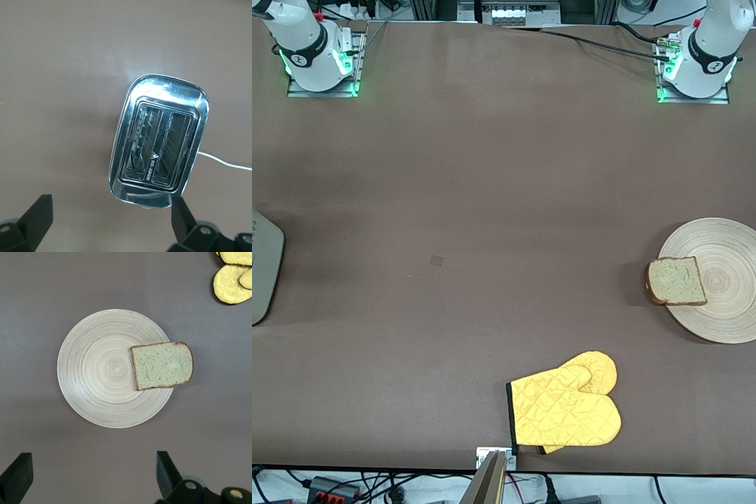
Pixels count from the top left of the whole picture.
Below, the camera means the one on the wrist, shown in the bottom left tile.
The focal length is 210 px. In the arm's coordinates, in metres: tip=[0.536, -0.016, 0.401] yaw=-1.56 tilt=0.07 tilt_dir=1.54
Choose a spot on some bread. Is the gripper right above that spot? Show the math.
Bread: at (161, 366)
Spot straight below the gripper: (116, 387)
Offset right in the picture ≈ 0.114 m
Offset up in the picture ≈ 0.055 m
Picture right, in the arm's axes = (cos(yaw), sin(yaw)) = (cos(-1.56), sin(-1.56)) = (0.011, -1.000)
Picture up, in the arm's axes = (-sin(yaw), cos(yaw)) = (1.000, 0.011)
Move = offset right × picture right + offset up × picture up = 0.114 × (0.011, -1.000) + 0.055 × (1.000, 0.011) = (0.056, -0.113) m
Target = tip + move = (0.536, -0.016) + (0.056, -0.113) = (0.592, -0.129) m
Distance to move = √(0.056² + (-0.113)²) = 0.126 m
Lined up (within 0.02 m)? 0.126 ≥ 0.02, so no
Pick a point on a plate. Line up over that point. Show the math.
Plate: at (95, 369)
Spot straight below the gripper: (116, 387)
Offset right in the picture ≈ -0.052 m
Offset up in the picture ≈ 0.048 m
Picture right, in the arm's axes = (cos(yaw), sin(yaw)) = (cos(-1.56), sin(-1.56)) = (0.011, -1.000)
Picture up, in the arm's axes = (-sin(yaw), cos(yaw)) = (1.000, 0.011)
Move = offset right × picture right + offset up × picture up = -0.052 × (0.011, -1.000) + 0.048 × (1.000, 0.011) = (0.047, 0.053) m
Target = tip + move = (0.536, -0.016) + (0.047, 0.053) = (0.583, 0.037) m
Distance to move = √(0.047² + 0.053²) = 0.071 m
Already lined up (within 0.02 m)? 0.071 ≥ 0.02, so no
